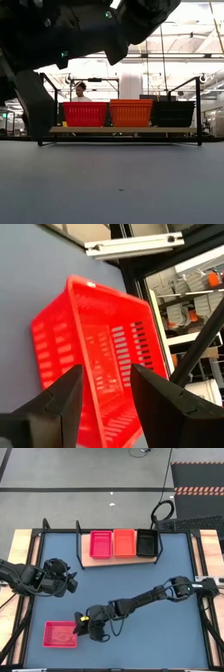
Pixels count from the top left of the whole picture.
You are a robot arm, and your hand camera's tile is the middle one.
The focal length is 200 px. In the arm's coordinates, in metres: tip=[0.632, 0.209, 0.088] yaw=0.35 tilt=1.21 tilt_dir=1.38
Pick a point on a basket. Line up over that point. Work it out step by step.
Basket: pixel (98, 354)
Where the gripper would land: (28, 392)
Offset right in the image ≈ 0.075 m
Offset up in the image ≈ 0.058 m
Image right, in the arm's axes = (cos(yaw), sin(yaw)) = (cos(0.35), sin(0.35)) = (0.939, 0.343)
Image up, in the arm's axes = (-sin(yaw), cos(yaw)) = (-0.343, 0.939)
Move = offset right · image right + offset up · image up = 0.075 · (0.939, 0.343) + 0.058 · (-0.343, 0.939) = (0.051, 0.080) m
New position = tip + move = (0.632, 0.209) + (0.051, 0.080) = (0.683, 0.289) m
Distance to move = √(0.051² + 0.080²) = 0.095 m
Already lined up (within 0.02 m)? 0.095 ≥ 0.02, so no
